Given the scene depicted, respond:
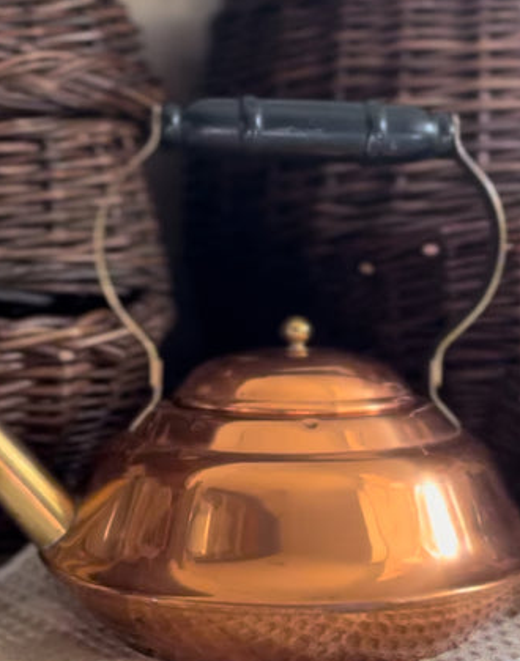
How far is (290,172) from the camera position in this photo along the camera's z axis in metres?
0.70

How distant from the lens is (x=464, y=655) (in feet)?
1.58

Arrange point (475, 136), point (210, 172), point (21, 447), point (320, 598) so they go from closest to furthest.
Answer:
point (320, 598)
point (21, 447)
point (475, 136)
point (210, 172)

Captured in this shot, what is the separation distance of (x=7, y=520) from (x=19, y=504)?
0.15m

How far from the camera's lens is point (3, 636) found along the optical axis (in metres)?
0.51

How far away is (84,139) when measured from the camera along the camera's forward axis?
1.99ft

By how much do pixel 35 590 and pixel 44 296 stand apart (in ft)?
0.54

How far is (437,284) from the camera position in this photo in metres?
0.65

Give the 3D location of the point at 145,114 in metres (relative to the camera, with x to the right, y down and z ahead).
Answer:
(-0.07, -0.13, 0.64)

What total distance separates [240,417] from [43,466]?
0.35 feet

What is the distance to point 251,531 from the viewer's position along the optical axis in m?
0.44

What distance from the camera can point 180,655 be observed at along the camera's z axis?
1.50ft

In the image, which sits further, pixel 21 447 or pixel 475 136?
pixel 475 136

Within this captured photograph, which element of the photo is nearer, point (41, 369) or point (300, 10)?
point (41, 369)

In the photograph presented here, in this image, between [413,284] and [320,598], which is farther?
[413,284]

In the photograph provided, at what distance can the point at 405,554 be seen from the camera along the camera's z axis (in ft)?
1.46

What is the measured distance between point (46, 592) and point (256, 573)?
18 cm

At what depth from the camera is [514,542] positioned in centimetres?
49

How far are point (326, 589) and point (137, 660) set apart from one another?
0.10 meters

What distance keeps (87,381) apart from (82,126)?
15 cm

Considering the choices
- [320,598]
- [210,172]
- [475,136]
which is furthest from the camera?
[210,172]

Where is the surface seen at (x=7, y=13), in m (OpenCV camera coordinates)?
(-0.14, -0.17, 0.59)

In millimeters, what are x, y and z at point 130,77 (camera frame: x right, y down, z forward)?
(-77, -150, 639)
